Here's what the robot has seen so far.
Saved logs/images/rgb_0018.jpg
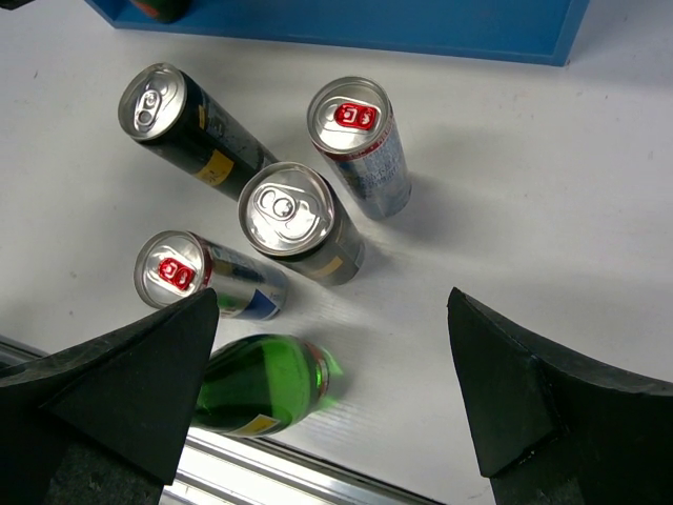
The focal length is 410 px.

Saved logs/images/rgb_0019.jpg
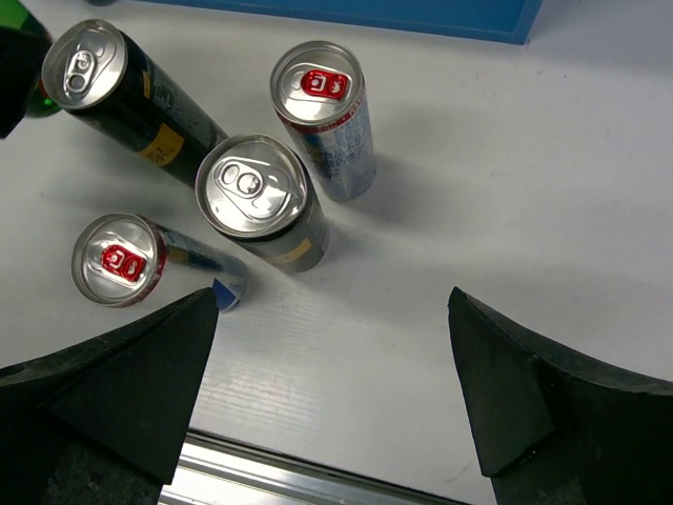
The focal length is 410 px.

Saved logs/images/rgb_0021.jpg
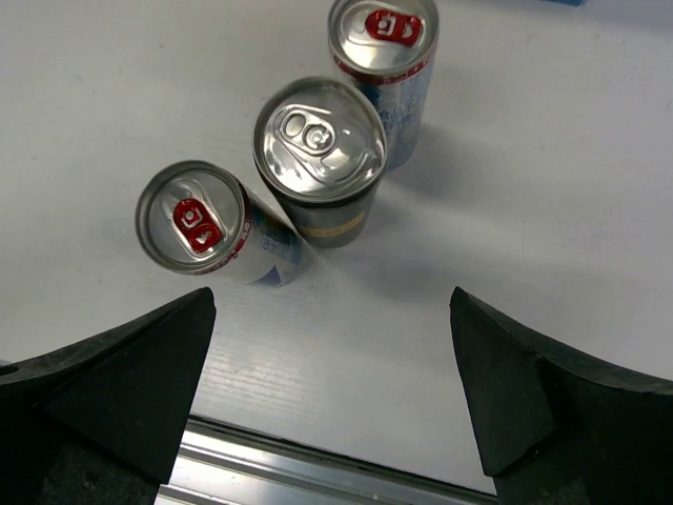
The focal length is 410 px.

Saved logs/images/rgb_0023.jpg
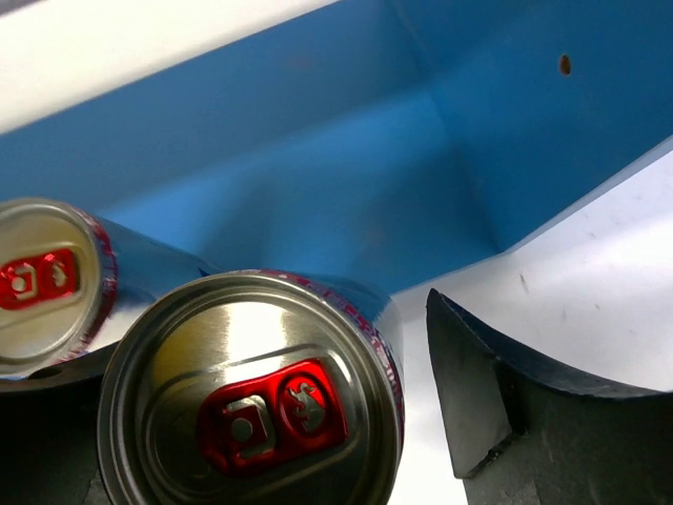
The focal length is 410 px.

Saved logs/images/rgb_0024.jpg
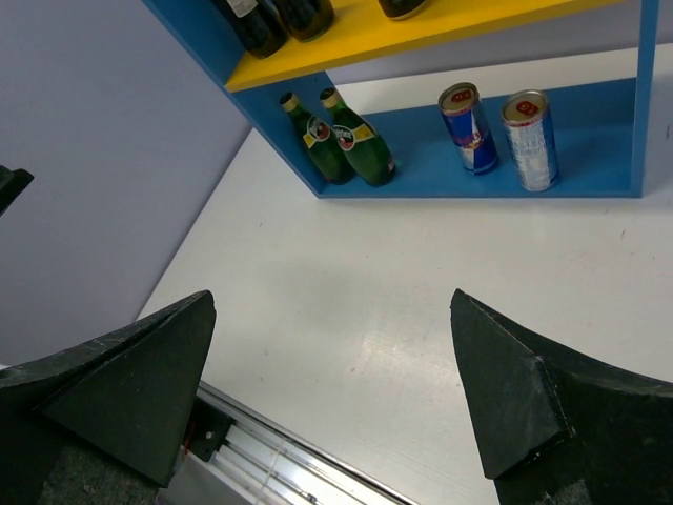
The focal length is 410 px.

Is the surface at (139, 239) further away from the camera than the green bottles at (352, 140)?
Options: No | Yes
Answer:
Yes
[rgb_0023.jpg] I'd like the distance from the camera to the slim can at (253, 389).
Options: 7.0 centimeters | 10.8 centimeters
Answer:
7.0 centimeters
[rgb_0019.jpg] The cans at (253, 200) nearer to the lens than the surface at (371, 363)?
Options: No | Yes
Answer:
Yes
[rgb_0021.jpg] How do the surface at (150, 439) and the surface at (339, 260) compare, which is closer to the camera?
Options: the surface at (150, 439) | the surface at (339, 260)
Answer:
the surface at (150, 439)
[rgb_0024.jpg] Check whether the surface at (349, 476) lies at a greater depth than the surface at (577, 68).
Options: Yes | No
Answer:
No
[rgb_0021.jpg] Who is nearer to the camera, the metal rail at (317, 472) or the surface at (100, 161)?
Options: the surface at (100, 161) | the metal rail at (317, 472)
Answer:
the metal rail at (317, 472)
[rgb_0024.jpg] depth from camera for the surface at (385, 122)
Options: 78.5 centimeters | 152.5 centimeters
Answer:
78.5 centimeters
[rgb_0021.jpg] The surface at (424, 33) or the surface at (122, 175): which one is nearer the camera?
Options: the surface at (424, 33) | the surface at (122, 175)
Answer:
the surface at (424, 33)
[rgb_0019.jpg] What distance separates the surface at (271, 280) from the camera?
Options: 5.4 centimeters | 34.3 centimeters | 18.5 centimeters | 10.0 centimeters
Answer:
34.3 centimeters
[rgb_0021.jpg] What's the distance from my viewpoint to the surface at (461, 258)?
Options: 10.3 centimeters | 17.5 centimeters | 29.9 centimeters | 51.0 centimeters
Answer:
29.9 centimeters
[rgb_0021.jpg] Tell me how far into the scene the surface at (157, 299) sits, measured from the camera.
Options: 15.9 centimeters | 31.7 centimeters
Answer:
31.7 centimeters
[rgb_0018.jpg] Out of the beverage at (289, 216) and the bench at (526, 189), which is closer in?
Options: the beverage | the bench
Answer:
the beverage
